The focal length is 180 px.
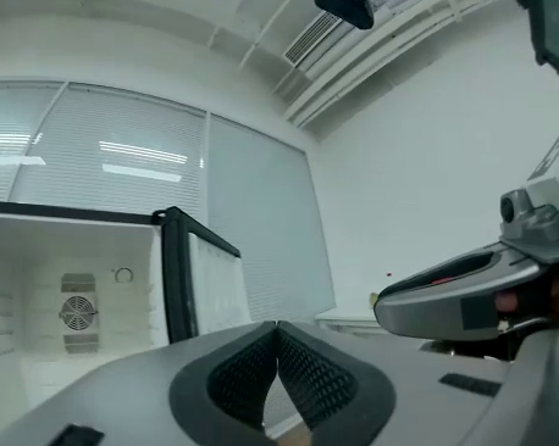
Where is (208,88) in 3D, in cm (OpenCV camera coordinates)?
(-61.4, -118.6, 134.4)

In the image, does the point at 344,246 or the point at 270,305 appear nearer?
the point at 270,305

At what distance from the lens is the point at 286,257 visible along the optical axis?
4.362 ft

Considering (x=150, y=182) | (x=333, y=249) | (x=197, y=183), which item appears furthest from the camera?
(x=333, y=249)

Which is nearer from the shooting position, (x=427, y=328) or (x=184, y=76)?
(x=427, y=328)

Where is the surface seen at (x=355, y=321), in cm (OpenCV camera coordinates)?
(49.8, 63.5, 106.1)

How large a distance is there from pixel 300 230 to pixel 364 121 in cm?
133.6

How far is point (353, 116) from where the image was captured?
5.865ft

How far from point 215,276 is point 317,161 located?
1899 mm

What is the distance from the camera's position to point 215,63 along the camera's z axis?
1503 millimetres

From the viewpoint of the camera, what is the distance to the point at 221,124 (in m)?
1.33

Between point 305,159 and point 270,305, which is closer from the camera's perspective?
point 270,305

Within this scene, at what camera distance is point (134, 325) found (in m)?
0.36

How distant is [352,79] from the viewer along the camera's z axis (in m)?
1.45

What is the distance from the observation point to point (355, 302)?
4.660 feet

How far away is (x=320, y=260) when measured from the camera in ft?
5.12

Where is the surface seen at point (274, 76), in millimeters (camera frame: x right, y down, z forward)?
(-60, -1906, 2024)

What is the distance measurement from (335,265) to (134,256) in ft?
5.00

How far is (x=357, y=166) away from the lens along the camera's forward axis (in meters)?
1.72

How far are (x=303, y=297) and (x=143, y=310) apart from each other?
111.8cm

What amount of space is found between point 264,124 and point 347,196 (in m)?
1.07

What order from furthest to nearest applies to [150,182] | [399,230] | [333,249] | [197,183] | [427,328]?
[333,249] > [399,230] > [197,183] > [150,182] > [427,328]

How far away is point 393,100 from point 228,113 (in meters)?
1.55
